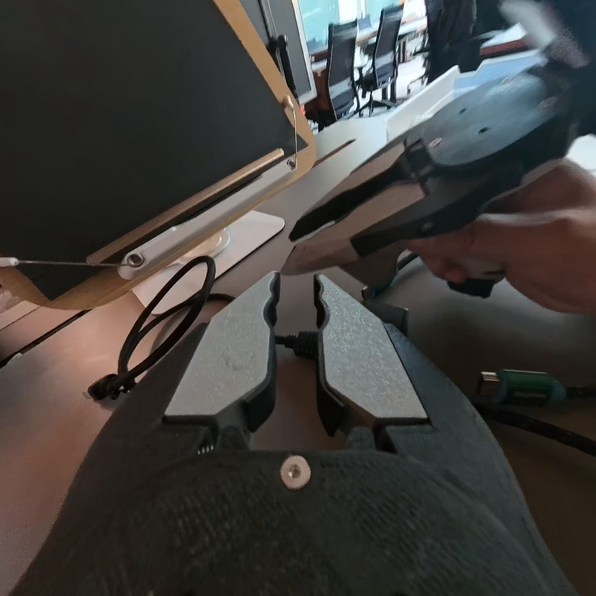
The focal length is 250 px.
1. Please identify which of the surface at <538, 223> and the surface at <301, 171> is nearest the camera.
The surface at <538, 223>
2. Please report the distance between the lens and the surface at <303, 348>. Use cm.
19.7 cm
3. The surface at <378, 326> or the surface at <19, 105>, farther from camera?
The surface at <19, 105>
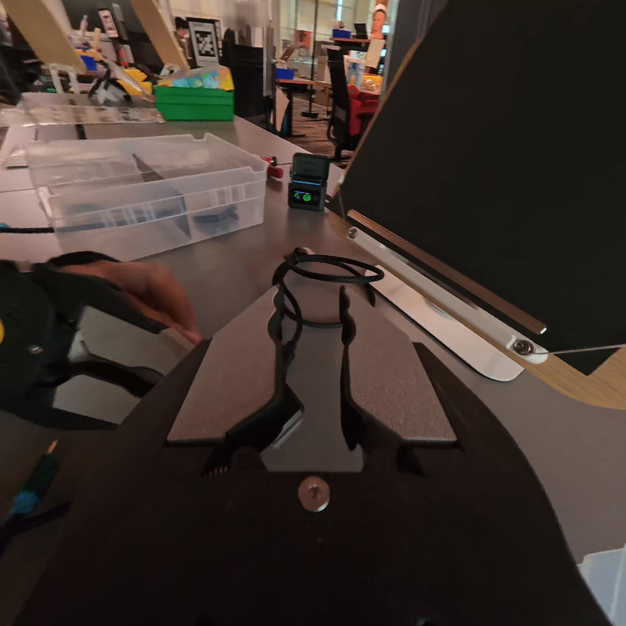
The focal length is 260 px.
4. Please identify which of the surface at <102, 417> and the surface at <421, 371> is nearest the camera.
The surface at <421, 371>
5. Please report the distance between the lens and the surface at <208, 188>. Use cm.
37.7 cm
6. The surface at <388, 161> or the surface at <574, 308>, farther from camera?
The surface at <388, 161>
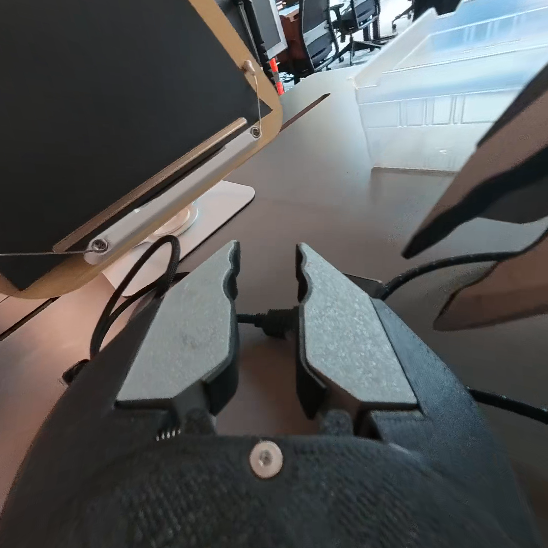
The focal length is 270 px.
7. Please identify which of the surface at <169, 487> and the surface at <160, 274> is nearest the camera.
The surface at <169, 487>
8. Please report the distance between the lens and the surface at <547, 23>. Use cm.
30.3 cm
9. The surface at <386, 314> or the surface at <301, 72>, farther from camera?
The surface at <301, 72>
